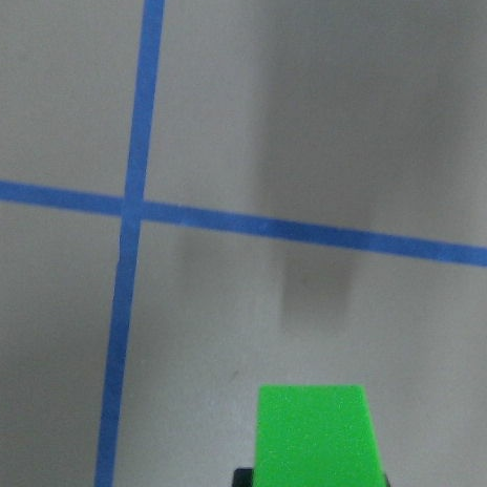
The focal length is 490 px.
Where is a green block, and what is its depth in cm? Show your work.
Pixel: (316, 442)
Edge pixels: (257, 436), (374, 436)
Apparent span = 374 - 257 = 117 px
True span ≈ 3.2 cm
Depth = focal length · true span / apparent span = 490 · 3.2 / 117 = 13.4 cm
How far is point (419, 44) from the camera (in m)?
0.252
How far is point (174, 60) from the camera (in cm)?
25.0
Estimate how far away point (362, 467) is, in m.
0.124
